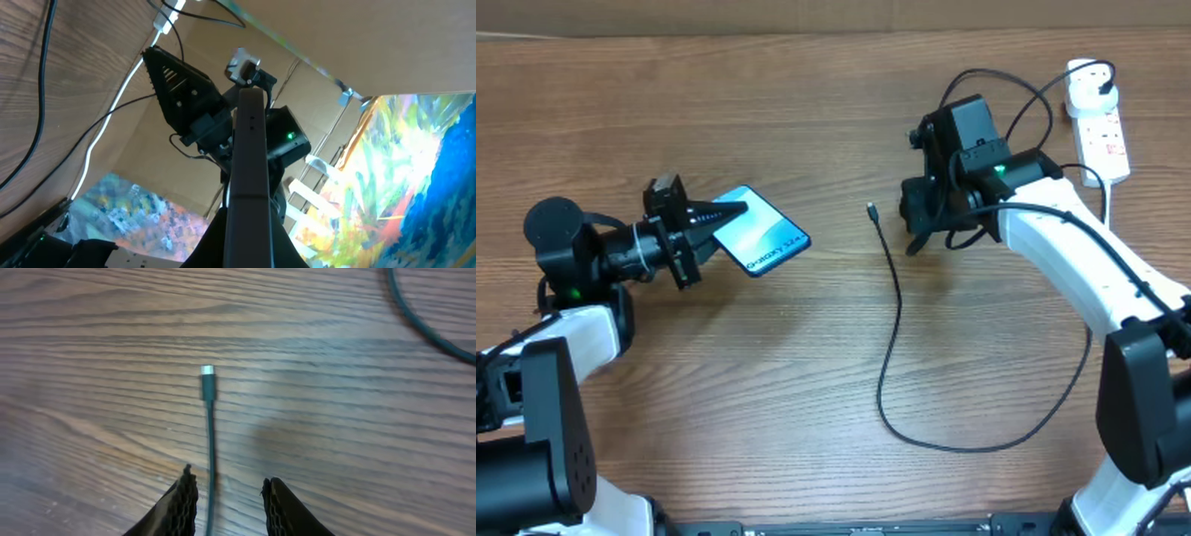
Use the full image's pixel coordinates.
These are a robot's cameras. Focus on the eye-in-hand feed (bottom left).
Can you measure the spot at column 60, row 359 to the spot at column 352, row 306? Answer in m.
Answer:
approx. 0.249 meters
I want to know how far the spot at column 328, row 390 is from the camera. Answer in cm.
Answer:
approx. 17.0 centimeters
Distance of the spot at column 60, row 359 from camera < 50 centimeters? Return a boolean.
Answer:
true
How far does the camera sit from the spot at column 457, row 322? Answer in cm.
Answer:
approx. 15.3 centimeters
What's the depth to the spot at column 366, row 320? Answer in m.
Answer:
approx. 0.164 meters
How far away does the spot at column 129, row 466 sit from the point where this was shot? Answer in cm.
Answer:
approx. 20.6 centimeters
